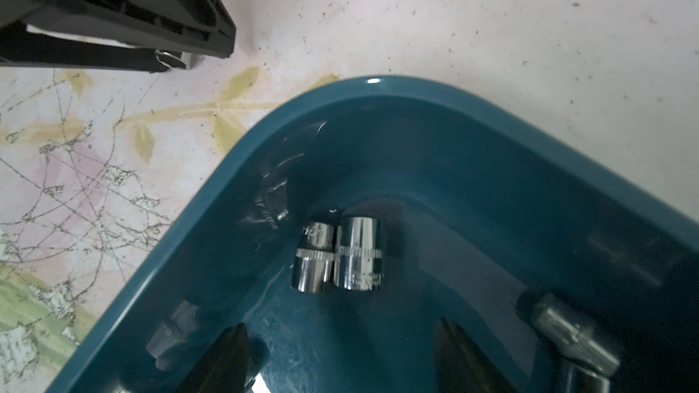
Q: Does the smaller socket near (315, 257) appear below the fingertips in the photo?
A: No.
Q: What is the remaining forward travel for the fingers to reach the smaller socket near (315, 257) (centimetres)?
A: The smaller socket near (315, 257) is 3.3cm ahead.
